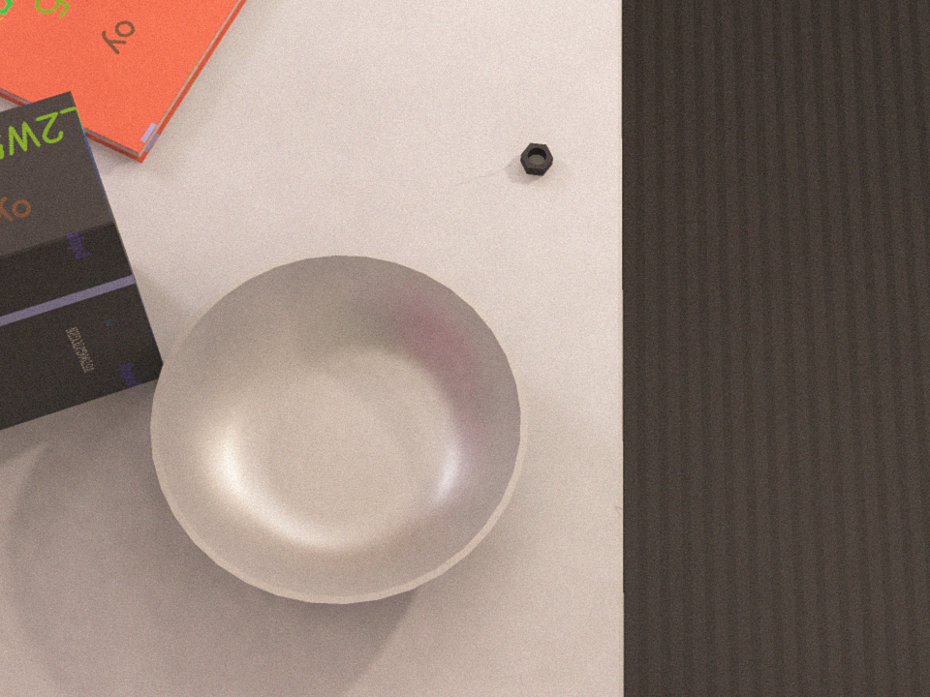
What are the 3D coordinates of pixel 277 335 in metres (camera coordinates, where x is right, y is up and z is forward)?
(-0.081, 0.006, 0.815)

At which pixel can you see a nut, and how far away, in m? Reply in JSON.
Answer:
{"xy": [540, 151], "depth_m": 0.863}

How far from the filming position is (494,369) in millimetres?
795

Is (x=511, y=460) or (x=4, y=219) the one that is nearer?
(x=4, y=219)

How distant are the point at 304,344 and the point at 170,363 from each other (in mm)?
65

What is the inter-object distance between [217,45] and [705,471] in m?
0.722

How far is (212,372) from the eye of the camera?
0.802 m

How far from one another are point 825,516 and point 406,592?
0.758 metres

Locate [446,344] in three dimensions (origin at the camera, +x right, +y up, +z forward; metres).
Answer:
(-0.008, 0.002, 0.810)

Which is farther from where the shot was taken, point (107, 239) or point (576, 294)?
point (576, 294)

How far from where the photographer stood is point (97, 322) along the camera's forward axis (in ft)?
2.458

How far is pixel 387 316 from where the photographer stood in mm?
817

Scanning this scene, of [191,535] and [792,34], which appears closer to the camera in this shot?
[191,535]

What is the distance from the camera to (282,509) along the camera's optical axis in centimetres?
79.6

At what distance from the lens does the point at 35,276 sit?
0.696m

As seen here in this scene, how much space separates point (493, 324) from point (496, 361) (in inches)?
0.61

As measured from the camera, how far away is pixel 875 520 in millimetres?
1481

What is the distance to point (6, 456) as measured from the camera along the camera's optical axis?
807mm
